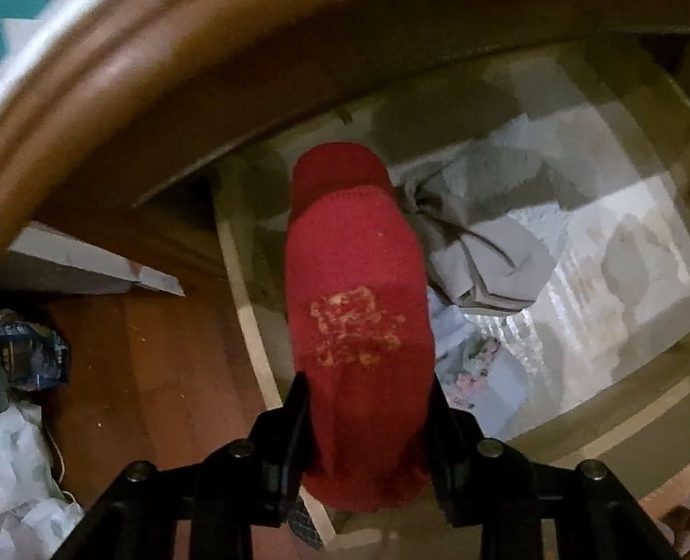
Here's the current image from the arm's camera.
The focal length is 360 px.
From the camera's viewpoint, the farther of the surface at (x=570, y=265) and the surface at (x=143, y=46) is the surface at (x=570, y=265).
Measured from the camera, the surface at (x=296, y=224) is 12.4 cm away.
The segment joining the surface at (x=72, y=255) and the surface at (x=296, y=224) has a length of 13.8 cm.
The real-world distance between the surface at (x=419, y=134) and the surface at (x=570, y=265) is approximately 14.8 cm.
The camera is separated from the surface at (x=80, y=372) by 60.7 cm.
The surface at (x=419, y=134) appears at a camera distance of 25.1 cm.
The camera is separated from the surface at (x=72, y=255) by 15.4 cm.
